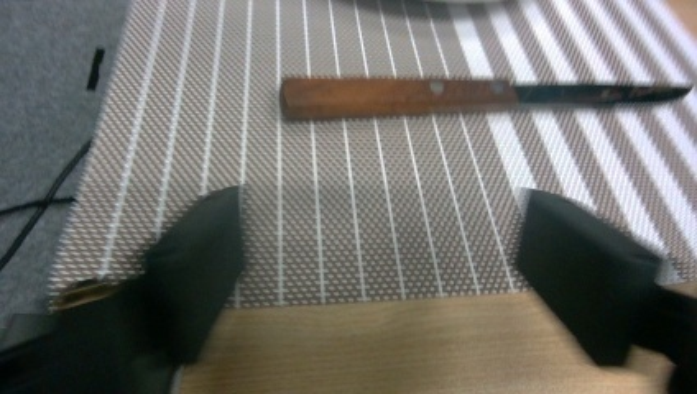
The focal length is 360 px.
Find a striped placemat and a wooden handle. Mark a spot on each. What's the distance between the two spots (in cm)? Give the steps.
Striped placemat: pixel (383, 209), depth ≈ 12.7 cm
Wooden handle: pixel (316, 97), depth ≈ 13.2 cm
Difference in the image plane ≈ 4.8 cm
Depth difference = 13.2 − 12.7 = 0.5 cm
Straight-line distance = √(difference in the image plane² + depth difference²) = √(4.8² + 0.5²) = 4.8 cm
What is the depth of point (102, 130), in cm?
12.6
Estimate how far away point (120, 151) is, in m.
0.123
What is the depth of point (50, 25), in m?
0.904
